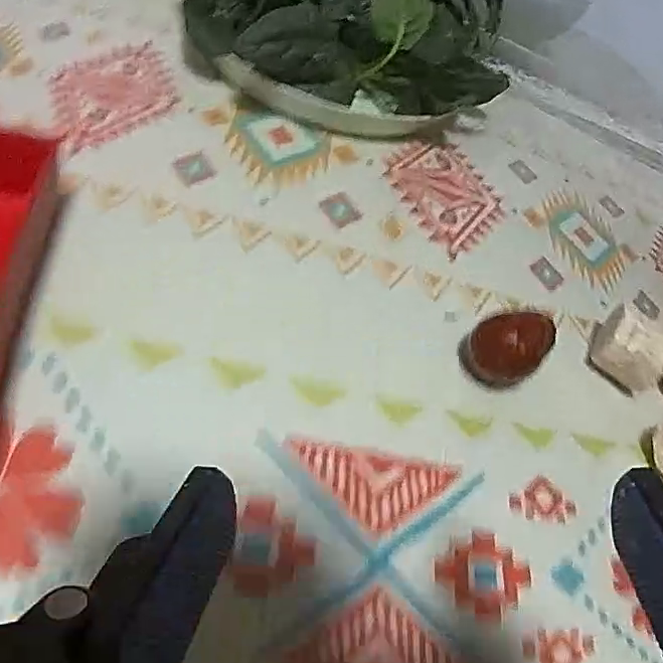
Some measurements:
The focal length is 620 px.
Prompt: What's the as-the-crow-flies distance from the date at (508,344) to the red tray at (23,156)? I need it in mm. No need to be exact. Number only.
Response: 196

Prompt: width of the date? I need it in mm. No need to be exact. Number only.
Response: 39

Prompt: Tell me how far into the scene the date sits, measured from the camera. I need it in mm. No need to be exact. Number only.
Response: 233

